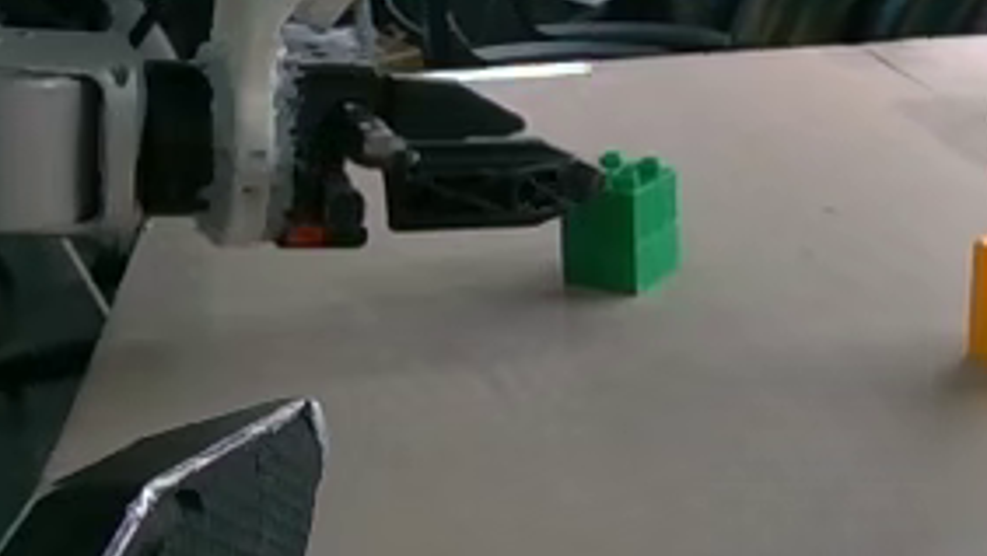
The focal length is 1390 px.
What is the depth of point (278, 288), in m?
0.49
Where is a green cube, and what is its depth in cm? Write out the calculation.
Location: (621, 239)
Edges: (619, 159), (619, 291)
Span in pixels = 291 - 159 = 132 px
Real span ≈ 4.5 cm
Depth = focal length * real span / span in pixels = 1390 * 4.5 / 132 = 47.4 cm
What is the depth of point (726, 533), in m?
0.33
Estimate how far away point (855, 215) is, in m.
0.55
